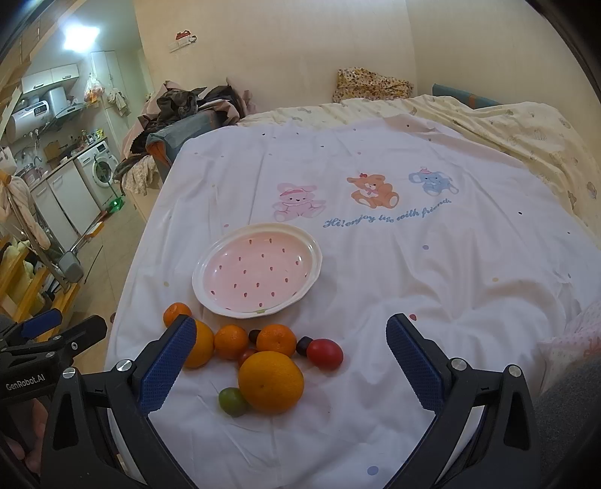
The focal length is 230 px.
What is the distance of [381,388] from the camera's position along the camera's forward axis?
0.618 feet

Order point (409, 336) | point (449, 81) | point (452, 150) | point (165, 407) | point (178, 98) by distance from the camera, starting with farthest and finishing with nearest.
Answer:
point (449, 81)
point (178, 98)
point (452, 150)
point (165, 407)
point (409, 336)

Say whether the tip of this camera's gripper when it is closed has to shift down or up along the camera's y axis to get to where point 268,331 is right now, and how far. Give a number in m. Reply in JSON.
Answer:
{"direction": "down", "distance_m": 0.053}

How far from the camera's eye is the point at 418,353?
2.88 inches

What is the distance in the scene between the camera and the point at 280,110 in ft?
3.318

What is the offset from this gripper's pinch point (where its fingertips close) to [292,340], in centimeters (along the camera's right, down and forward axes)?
(0.0, 6.3, 11.5)

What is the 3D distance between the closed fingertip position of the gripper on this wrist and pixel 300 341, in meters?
0.136

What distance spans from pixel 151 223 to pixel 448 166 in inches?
30.73

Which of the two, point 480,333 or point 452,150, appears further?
point 452,150

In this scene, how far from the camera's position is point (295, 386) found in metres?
0.183

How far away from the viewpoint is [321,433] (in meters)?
0.165

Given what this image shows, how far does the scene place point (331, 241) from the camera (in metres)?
0.377

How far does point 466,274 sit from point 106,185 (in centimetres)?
315.1

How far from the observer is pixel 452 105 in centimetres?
78.2

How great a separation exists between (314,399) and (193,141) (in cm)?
75.4

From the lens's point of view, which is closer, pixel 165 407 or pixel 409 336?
pixel 409 336

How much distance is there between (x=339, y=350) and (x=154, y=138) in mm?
661

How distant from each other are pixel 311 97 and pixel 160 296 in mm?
1687

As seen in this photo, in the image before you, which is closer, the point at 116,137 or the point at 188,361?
the point at 188,361

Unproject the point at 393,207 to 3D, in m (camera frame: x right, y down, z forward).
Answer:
(0.199, -0.084, 0.418)

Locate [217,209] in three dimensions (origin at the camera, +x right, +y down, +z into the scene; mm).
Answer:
(-168, -92, 501)

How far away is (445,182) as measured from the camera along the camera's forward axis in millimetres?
439

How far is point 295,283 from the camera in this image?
0.331 meters

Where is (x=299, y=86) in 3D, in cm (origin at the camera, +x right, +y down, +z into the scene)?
(5.6, -119.1, 138.2)

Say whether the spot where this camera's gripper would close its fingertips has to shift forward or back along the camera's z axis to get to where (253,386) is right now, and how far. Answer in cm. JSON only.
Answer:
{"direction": "forward", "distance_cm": 5.2}

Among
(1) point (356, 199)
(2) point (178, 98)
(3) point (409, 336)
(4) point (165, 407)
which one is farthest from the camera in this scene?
(2) point (178, 98)

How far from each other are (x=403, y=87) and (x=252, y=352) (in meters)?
1.942
